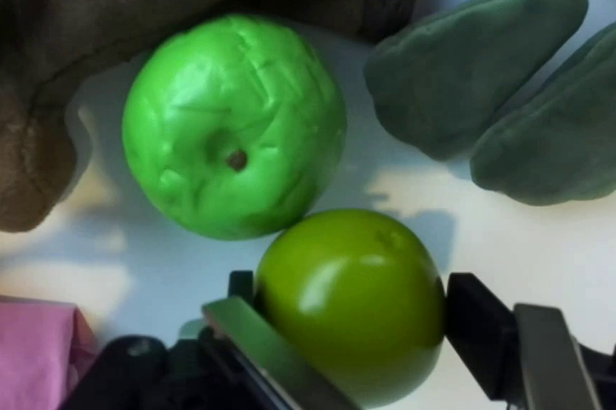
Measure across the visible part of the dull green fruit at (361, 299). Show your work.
Actual size ≈ 6.0 cm
Edges: (290, 228), (432, 369)
Size in the image = √((432 − 290)² + (369 − 228)²) = 200 px
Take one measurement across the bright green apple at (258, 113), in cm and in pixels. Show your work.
Actual size ≈ 7.5 cm
Edges: (142, 190), (326, 69)
Size in the image = √((326 − 142)² + (190 − 69)²) = 220 px
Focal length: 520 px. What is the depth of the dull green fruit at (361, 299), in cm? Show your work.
Depth = focal length × actual size ÷ size in the image = 520 × 6.0 ÷ 200 = 15.6 cm
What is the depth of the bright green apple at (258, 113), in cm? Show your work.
Depth = focal length × actual size ÷ size in the image = 520 × 7.5 ÷ 220 = 17.7 cm
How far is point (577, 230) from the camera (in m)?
0.247
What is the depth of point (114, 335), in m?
0.258
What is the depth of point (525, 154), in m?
0.195
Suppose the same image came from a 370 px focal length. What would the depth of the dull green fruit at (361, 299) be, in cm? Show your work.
Depth = focal length × actual size ÷ size in the image = 370 × 6.0 ÷ 200 = 11.1 cm
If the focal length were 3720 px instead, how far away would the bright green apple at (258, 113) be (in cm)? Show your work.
Depth = focal length × actual size ÷ size in the image = 3720 × 7.5 ÷ 220 = 126.8 cm
